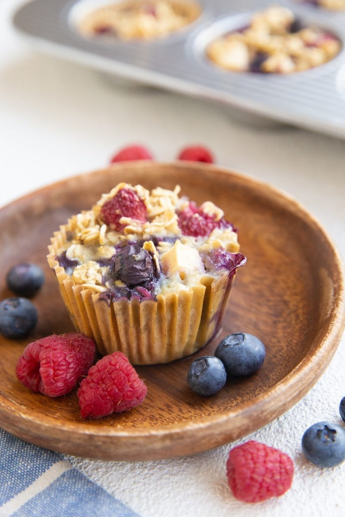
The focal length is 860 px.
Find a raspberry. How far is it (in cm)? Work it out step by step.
Location: (56, 363)
Edges: (18, 379), (94, 346)
Apparent size = sqrt((94 - 18)**2 + (379 - 346)**2) = 83 px
True size ~ 2.8 cm
Depth = focal length * true size / apparent size = 860 * 2.8 / 83 = 29.0 cm
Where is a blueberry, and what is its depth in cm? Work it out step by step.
Location: (241, 353)
Edges: (215, 351), (264, 356)
Apparent size = sqrt((264 - 215)**2 + (356 - 351)**2) = 49 px
True size ~ 1.7 cm
Depth = focal length * true size / apparent size = 860 * 1.7 / 49 = 29.8 cm
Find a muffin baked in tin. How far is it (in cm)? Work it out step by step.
Location: (274, 44)
Edges: (205, 49), (339, 41)
Apparent size = sqrt((339 - 205)**2 + (49 - 41)**2) = 134 px
True size ~ 7.2 cm
Depth = focal length * true size / apparent size = 860 * 7.2 / 134 = 46.2 cm
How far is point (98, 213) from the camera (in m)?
0.322
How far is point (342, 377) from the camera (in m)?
0.314
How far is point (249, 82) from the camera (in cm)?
42.6
